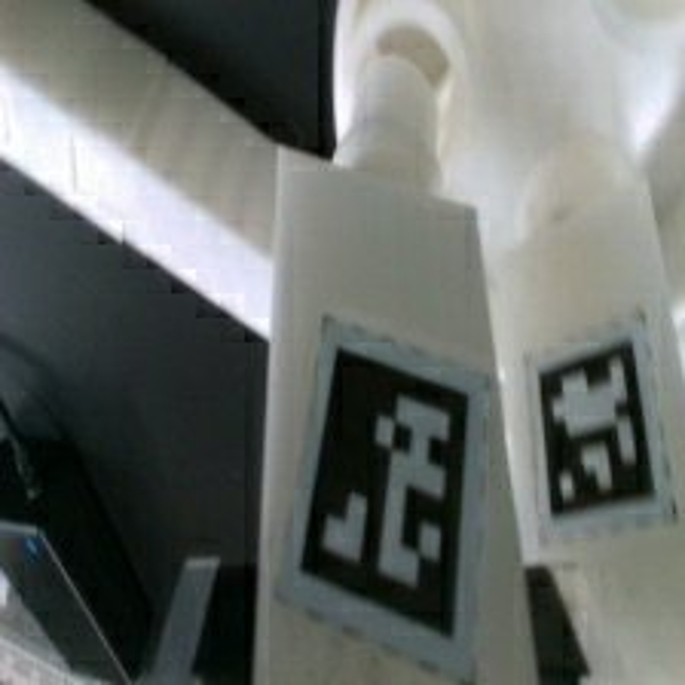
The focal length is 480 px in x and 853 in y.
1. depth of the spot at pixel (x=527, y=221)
0.136 m.
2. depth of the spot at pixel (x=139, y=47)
0.156 m.
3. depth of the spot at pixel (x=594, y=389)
0.107 m.
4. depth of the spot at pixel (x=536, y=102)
0.132 m.
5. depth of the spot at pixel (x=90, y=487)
0.289 m.
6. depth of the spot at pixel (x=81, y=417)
0.262 m.
